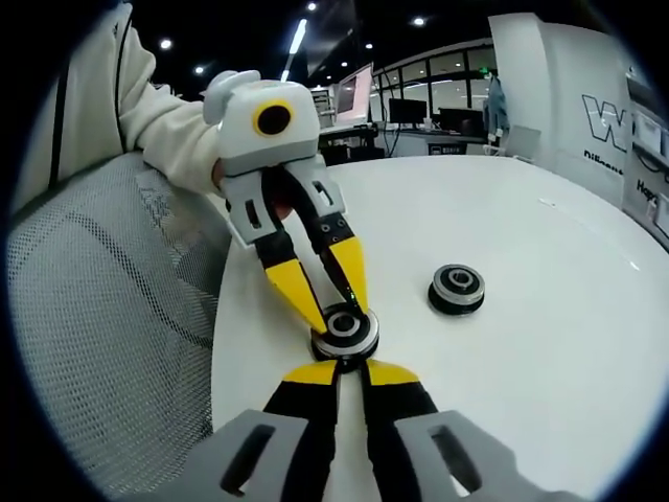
Report the depth difference of the surface at (439, 99) with respect to the surface at (516, 226). Use cm. Roughly is fine. Answer in JSON.
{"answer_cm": 279}
Checking: how far is the surface at (346, 332) from my camera right now? Use cm. Roughly is fine. Answer in JSON.
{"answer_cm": 12}
Of the two, the surface at (234, 276) and the surface at (273, 237), which is closest to the camera? Answer in JSON.
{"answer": "surface at (273, 237)"}
Camera distance of the surface at (181, 164)? Use cm. Roughly is fine. Answer in JSON.
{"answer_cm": 19}
Next, the distance between the surface at (516, 226) and the surface at (346, 332). Use cm. Roughly is fine. Answer in JSON.
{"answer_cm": 28}
Based on this photo, what's the distance between the surface at (256, 381) and the surface at (439, 99)? Use cm. Roughly is fine. Answer in JSON.
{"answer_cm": 451}
Let me know the depth of the surface at (256, 381). Use cm. Roughly is fine. Answer in JSON.
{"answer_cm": 12}
